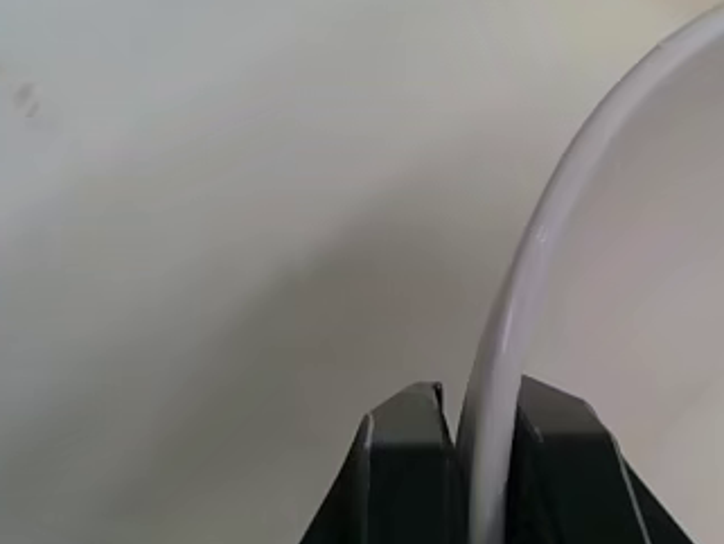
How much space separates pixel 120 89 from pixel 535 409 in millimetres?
152

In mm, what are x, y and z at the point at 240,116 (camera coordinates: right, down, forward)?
(-27, -34, 204)

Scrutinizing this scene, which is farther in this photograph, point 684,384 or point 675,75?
point 684,384

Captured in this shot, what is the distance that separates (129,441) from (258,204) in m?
0.057

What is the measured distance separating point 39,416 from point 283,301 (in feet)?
0.172

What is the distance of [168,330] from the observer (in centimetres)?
18.4

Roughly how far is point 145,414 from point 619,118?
124mm

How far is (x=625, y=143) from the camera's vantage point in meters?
0.086

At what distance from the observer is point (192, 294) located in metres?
0.188

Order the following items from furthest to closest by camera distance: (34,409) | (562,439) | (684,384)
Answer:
(34,409) > (684,384) > (562,439)

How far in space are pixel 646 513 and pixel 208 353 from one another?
0.126m

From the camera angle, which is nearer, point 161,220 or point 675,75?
point 675,75

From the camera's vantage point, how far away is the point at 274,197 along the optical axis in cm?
19.8

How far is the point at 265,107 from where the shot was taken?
0.206 m

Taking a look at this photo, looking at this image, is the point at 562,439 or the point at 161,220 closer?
the point at 562,439

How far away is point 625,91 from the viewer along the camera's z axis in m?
0.080

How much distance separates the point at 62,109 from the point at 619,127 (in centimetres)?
14.8

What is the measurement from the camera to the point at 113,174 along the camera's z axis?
7.67 inches

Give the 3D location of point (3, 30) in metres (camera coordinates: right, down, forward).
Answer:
(-0.077, -0.052, 0.201)

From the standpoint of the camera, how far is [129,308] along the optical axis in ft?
0.606

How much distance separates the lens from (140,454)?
0.565 feet

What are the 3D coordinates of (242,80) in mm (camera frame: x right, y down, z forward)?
(-27, -43, 207)

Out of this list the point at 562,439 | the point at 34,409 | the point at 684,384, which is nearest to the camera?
the point at 562,439
